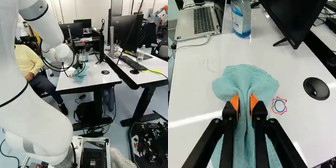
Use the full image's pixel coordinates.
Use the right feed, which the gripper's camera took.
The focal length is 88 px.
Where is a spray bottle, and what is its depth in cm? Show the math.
Pixel: (241, 17)
Edge pixels: (231, 15), (251, 13)
Span in pixels = √((251 − 231)² + (15 − 13)²) = 20 px
Real span ≈ 8.6 cm
Depth = focal length × real span ÷ span in pixels = 88 × 8.6 ÷ 20 = 37.8 cm
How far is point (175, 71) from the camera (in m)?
0.348
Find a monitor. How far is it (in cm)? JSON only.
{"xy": [293, 14], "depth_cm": 30.6}
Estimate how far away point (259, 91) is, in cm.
20.0
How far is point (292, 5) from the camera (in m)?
0.300
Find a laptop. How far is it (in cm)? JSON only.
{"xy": [197, 22], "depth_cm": 48.4}
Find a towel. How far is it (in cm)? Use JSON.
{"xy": [247, 74], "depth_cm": 20.3}
